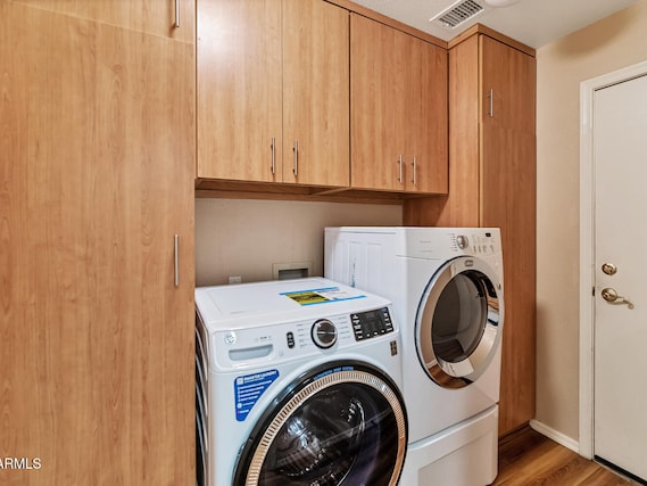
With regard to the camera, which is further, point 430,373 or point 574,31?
point 574,31

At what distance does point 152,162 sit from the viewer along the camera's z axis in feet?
3.24

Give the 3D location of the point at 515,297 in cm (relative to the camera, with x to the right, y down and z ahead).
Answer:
(116, 33, 204)

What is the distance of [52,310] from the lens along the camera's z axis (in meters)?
0.89

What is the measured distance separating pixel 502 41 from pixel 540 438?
94.7 inches

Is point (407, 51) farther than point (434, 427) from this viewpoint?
Yes

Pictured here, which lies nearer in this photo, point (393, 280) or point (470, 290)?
point (393, 280)

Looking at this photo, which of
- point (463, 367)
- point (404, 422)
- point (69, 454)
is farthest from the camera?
point (463, 367)

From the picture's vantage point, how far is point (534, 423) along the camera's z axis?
2.17m

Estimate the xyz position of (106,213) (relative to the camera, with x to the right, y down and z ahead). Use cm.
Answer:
(-61, -8, 94)

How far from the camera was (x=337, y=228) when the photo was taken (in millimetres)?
1844

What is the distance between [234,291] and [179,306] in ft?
1.51

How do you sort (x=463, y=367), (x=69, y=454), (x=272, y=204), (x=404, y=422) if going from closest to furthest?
(x=69, y=454)
(x=404, y=422)
(x=463, y=367)
(x=272, y=204)

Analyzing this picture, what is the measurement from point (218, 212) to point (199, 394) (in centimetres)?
92

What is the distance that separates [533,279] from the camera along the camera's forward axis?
84.3 inches

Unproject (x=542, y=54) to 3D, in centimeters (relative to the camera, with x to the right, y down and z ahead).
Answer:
(136, -117, 209)

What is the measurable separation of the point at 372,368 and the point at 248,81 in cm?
124

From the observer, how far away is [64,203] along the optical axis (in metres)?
0.89

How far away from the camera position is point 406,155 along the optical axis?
184cm

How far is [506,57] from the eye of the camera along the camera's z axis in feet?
6.45

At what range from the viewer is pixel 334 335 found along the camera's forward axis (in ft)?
3.77

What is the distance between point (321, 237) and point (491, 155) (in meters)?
1.07

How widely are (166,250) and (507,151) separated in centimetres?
190
